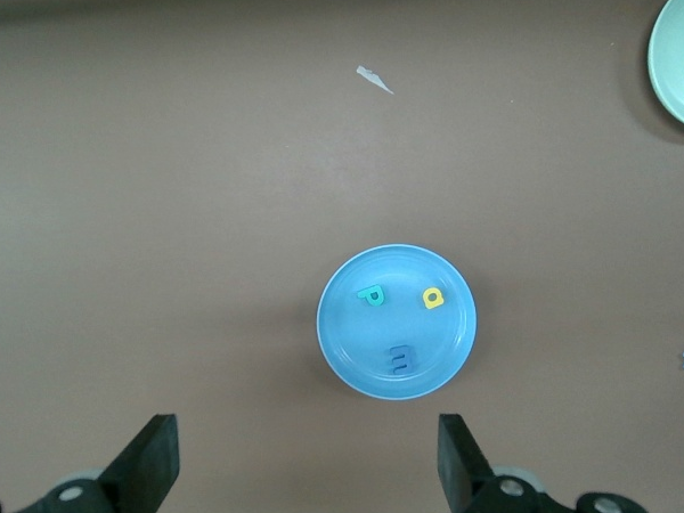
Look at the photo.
What is the distance between the blue plate @ <345, 355> and the point at <662, 211>, measured point to point? A rough figure will do. Answer: It comes to 44 cm.
depth of the point at <418, 10>
A rough figure will do. Answer: Close to 54 cm.
what depth is the point at <664, 458> at
A rough figure will do. Answer: Around 59 cm.
how far the point at <658, 373> from the point at <304, 455>
A rough figure will do. Answer: I get 48 cm.
Tell me the distance from the viewpoint to the blue plate @ <345, 355>. A rough figure will do. Answer: Maybe 56 cm.
Compute the depth of the point at <270, 397> in camera coordinates. A rough figure will do. Answer: Depth: 58 cm.
What depth would a depth sensor at the camera report for the point at <658, 373>? A rough figure will do. Answer: Roughly 58 cm.
Could you tell me how far apart the point at <27, 154> and the point at <664, 458> really are? A rough figure will do. Answer: The distance is about 92 cm.
